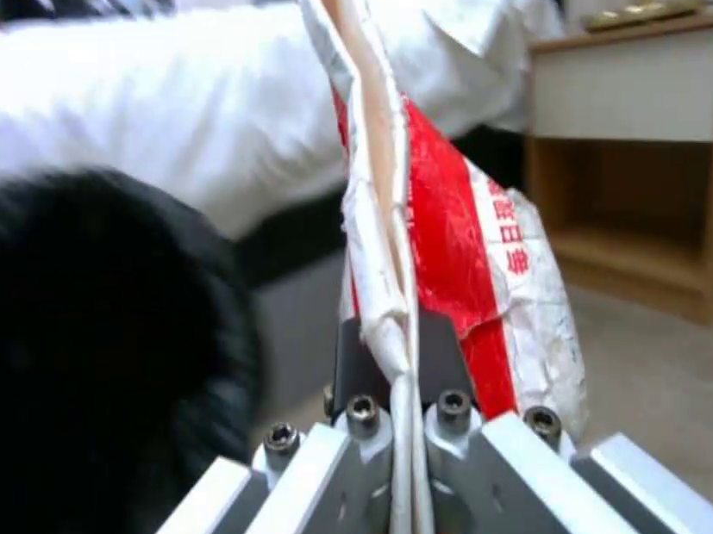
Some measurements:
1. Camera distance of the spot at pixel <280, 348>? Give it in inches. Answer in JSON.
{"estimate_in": 31.1}
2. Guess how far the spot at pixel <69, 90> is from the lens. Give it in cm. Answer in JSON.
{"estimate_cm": 53.7}
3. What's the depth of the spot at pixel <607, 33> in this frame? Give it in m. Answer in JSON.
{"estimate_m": 0.847}
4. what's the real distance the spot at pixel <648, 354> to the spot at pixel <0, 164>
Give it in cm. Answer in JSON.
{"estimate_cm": 103.6}
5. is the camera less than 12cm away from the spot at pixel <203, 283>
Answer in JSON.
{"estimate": false}
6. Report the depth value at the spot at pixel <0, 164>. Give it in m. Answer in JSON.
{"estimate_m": 0.498}
